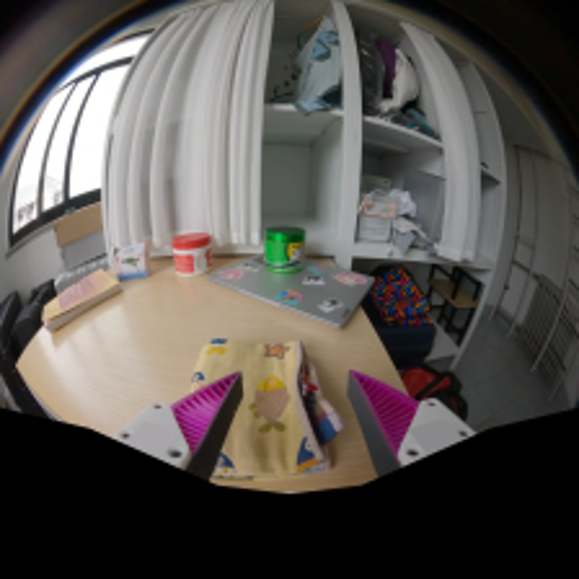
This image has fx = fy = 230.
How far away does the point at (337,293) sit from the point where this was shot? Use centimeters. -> about 41.1 centimeters
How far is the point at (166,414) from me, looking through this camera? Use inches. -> about 3.3 inches
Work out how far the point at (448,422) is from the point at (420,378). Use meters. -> about 1.045 meters
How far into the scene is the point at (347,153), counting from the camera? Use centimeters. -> about 52.5 centimeters
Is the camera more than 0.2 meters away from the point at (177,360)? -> yes
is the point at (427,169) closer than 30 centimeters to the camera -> no
